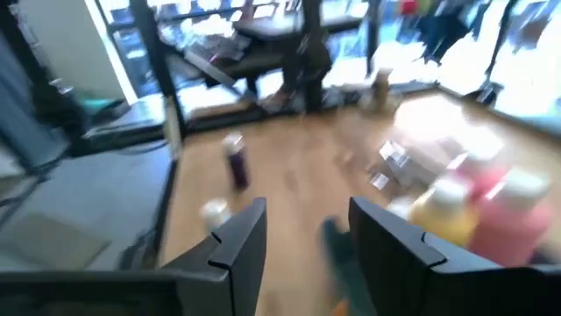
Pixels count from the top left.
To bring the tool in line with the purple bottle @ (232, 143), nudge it left.
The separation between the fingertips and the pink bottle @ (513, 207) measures 8.2 in.
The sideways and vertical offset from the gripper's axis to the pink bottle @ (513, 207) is 6.7 in right and 2.4 in down.
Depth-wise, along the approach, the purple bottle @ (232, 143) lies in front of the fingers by 14.1 in.
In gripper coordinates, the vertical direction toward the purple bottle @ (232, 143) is down.
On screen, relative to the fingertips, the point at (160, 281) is lower.
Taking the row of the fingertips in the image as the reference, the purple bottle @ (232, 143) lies above it.
